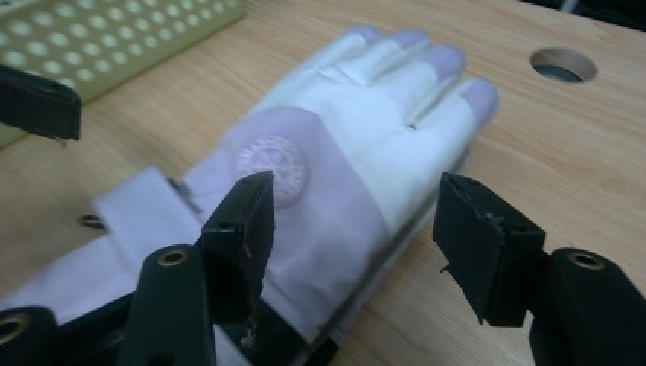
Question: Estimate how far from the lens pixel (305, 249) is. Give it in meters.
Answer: Depth: 0.098 m.

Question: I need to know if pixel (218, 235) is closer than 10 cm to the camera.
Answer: yes

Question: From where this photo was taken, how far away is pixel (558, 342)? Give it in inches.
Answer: 2.4 in or so.

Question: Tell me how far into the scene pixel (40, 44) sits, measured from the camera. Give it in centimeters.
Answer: It's 23.3 cm away.

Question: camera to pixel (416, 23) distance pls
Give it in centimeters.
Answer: 32.3 cm.

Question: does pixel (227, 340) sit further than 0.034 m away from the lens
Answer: yes

